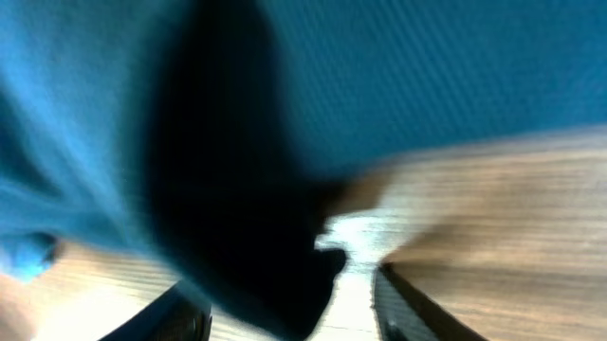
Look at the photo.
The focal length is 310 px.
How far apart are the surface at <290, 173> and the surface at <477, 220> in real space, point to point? 4.7 centimeters
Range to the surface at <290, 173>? 8.4 centimeters
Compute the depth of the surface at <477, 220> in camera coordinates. 7.3 centimeters
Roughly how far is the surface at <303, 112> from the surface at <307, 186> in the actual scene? 2.5 centimeters
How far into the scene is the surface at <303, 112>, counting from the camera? 7.3 centimeters
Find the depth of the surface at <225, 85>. 8.0 centimeters
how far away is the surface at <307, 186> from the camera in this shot 9.0 centimeters
